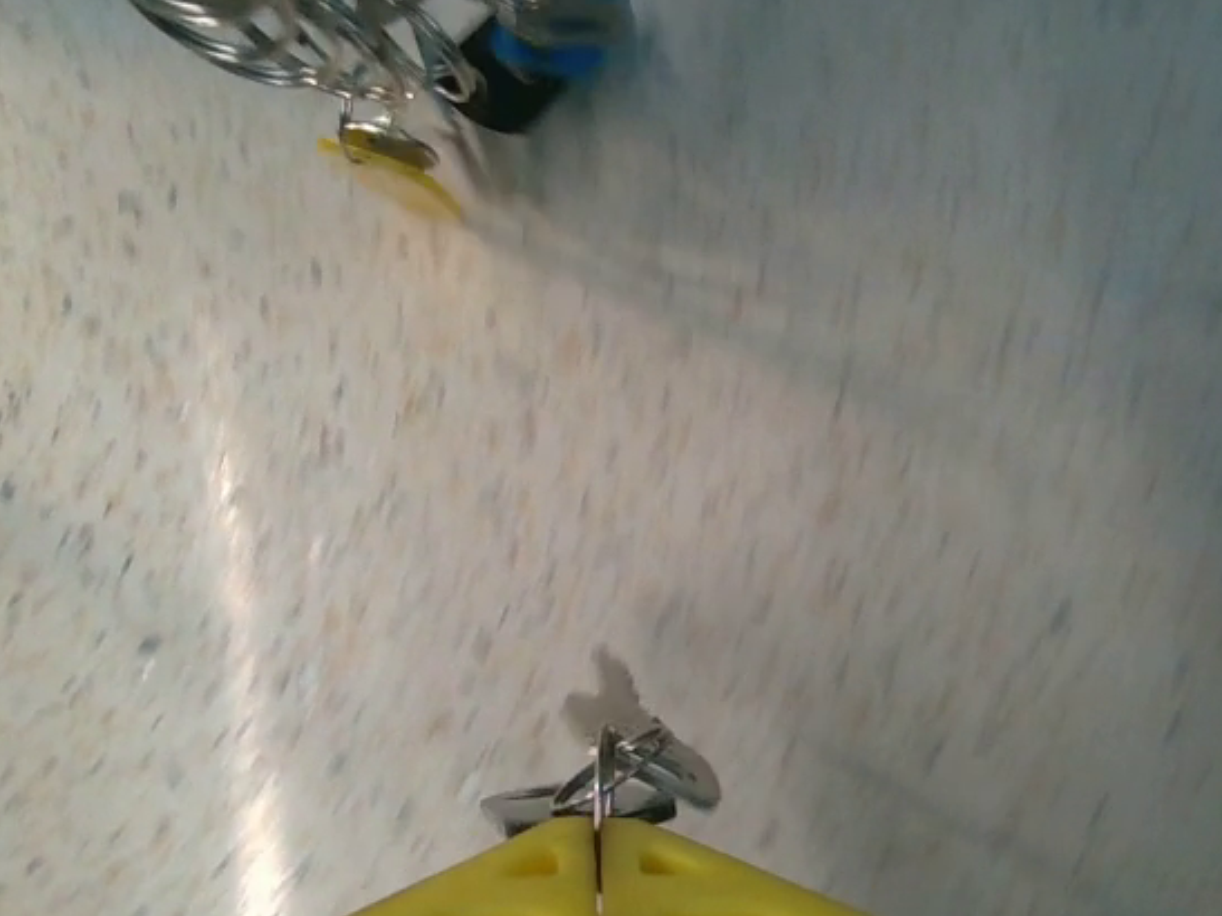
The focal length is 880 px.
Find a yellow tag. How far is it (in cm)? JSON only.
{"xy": [378, 173], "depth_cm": 19.4}
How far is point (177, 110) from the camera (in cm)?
19.8
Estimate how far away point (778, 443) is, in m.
0.185
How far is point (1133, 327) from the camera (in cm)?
18.4
